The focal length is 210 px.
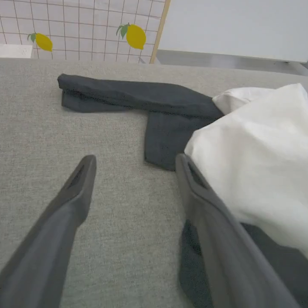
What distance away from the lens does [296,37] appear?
1242mm

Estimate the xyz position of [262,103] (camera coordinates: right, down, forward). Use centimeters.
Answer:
(10.0, -4.7, 20.5)

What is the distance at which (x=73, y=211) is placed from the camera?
0.08 metres

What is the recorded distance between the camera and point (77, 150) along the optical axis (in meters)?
0.19

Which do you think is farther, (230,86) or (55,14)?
(55,14)

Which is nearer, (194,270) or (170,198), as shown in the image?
(194,270)

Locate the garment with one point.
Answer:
[282, 171]

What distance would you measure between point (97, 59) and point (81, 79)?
2.162ft

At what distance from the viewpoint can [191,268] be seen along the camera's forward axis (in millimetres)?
154

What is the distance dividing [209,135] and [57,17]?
74.9 cm

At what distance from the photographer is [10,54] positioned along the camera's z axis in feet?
2.06

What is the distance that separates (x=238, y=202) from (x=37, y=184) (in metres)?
0.15

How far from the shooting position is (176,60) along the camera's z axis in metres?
1.13

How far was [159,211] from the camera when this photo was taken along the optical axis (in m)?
0.18

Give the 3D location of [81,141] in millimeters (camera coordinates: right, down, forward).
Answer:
(-71, -12, 200)

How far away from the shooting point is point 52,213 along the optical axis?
0.07 m

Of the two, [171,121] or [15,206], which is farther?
[171,121]

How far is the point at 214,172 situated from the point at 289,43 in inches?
58.60
